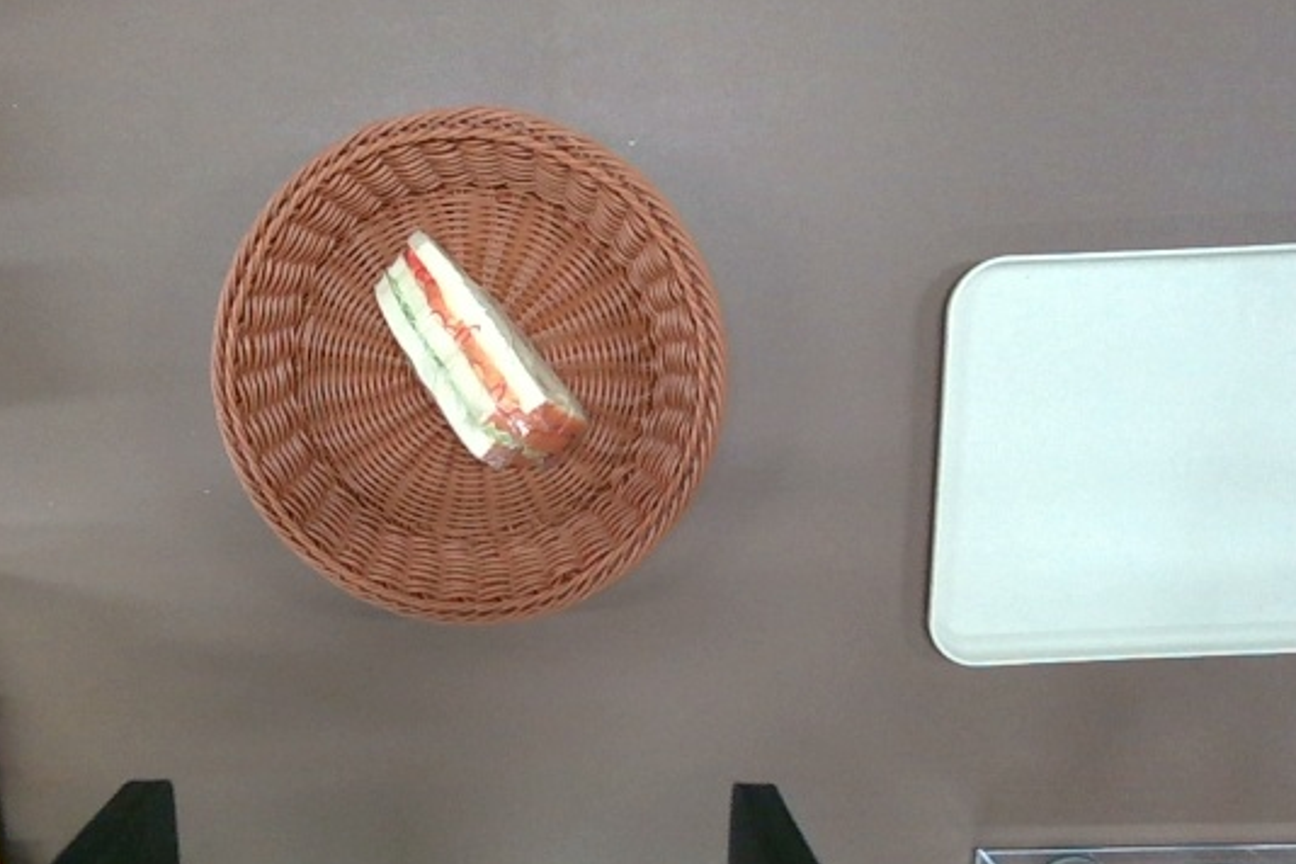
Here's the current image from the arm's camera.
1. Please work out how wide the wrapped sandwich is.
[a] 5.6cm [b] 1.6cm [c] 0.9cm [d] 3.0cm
a
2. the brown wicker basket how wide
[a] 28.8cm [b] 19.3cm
a
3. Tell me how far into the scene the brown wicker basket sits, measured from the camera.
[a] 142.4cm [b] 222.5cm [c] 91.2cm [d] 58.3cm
d
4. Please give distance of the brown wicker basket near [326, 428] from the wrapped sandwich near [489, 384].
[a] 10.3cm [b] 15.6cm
b
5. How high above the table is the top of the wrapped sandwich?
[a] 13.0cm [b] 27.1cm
a
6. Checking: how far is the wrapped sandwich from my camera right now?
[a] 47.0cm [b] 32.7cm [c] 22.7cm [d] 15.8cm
a
